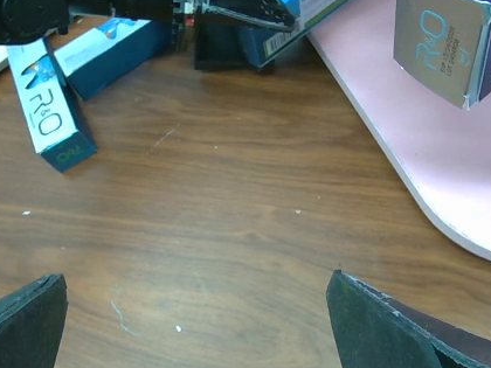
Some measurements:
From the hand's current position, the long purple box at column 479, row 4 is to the right.
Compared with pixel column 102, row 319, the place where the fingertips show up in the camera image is higher.
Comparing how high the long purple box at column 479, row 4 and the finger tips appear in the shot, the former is higher.
